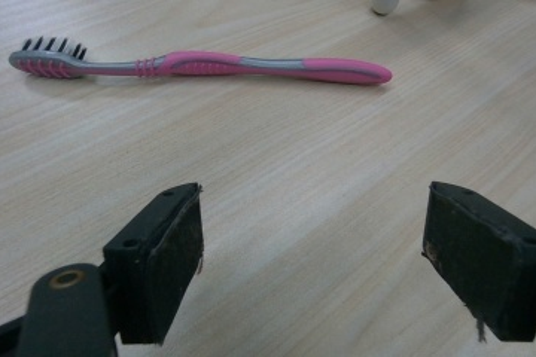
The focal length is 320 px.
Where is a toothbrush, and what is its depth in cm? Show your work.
Position in the image: (48, 57)
Edge pixels: (11, 54), (385, 82)
Size in the image = √((385 − 11)² + (82 − 54)²) = 375 px
Actual size ≈ 18.1 cm
Depth = focal length × actual size / size in the image = 320 × 18.1 / 375 = 15.4 cm
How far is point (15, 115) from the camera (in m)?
0.142
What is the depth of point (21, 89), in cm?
14.9
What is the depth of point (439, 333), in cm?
11.9
